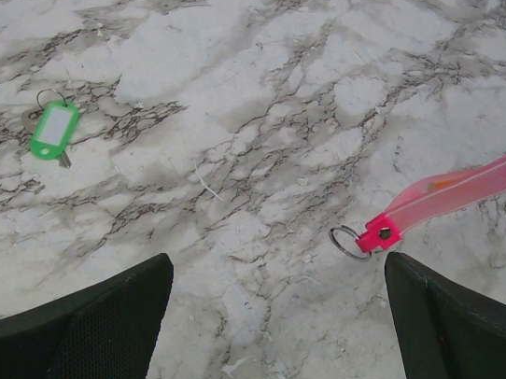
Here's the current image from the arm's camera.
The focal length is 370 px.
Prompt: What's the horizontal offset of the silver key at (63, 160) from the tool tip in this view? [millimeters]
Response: left: 160 mm

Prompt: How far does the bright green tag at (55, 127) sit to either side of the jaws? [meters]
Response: left: 0.168 m

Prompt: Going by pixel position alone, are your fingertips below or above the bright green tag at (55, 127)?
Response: below

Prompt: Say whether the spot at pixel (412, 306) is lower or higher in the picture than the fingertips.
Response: lower

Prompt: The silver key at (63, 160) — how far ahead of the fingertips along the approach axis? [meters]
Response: 0.119 m

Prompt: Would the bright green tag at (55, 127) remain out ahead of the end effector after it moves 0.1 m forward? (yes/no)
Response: yes

